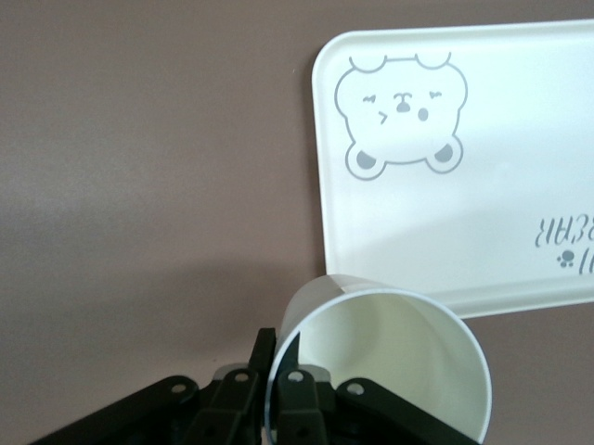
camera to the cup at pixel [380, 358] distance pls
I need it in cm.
19.4 cm

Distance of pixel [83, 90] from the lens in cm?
24.7 cm

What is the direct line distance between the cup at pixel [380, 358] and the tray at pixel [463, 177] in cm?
16.5 cm

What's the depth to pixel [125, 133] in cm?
25.4 cm

